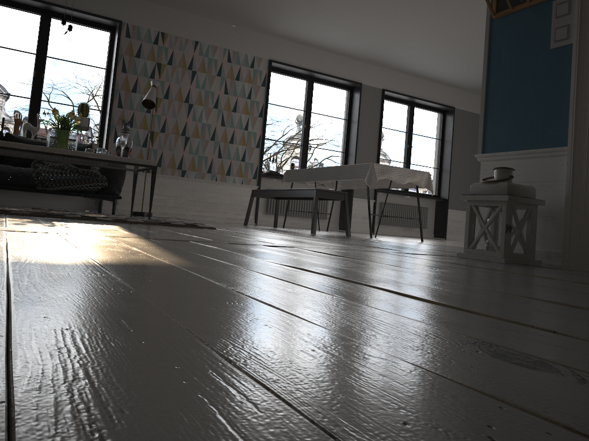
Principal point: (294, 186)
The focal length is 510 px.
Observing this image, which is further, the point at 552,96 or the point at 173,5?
the point at 173,5

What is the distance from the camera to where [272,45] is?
320 inches

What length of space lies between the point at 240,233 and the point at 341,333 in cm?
287

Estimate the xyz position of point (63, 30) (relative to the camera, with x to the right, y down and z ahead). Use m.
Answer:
(-1.88, -1.26, 4.13)

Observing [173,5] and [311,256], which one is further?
[173,5]

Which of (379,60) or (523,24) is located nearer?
(523,24)

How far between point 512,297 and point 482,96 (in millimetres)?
2232

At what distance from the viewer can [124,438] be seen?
26 cm

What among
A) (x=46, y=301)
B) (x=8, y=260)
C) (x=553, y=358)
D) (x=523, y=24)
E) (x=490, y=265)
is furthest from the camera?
(x=523, y=24)

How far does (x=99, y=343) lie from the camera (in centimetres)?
43

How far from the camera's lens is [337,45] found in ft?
27.1

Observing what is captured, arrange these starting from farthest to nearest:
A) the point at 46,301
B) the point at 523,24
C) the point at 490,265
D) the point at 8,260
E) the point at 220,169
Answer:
the point at 220,169 > the point at 523,24 > the point at 490,265 > the point at 8,260 > the point at 46,301

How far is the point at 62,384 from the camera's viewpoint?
1.07 ft

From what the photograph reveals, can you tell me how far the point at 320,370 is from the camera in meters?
0.40

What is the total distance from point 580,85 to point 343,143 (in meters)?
6.64

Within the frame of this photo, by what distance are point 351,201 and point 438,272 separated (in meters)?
7.28

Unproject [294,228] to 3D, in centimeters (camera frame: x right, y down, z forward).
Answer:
(0, 63, 756)

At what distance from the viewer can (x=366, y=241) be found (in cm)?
406

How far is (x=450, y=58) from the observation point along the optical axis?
838cm

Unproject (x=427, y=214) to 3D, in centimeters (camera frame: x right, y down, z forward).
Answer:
(260, 56, 995)

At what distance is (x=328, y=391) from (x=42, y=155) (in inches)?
168

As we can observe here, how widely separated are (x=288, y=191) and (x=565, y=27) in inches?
136

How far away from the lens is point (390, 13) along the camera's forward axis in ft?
22.5
